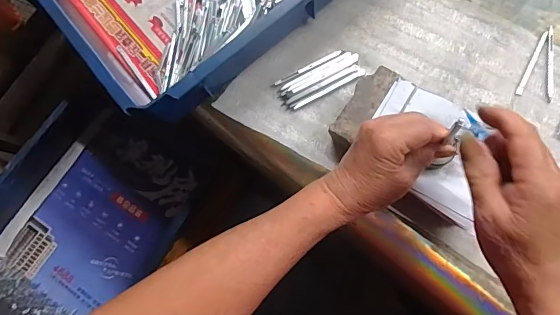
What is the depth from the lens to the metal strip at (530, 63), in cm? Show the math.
Edge pixels: (547, 30), (517, 96)
Real span parallel to the image plane ≈ 8.3 cm
Span in the image = √((547 - 517)² + (96 - 30)²) = 72 px
Focal length ≈ 410 px
Depth = focal length × real span / span in the image = 410 × 8.3 / 72 = 47.3 cm
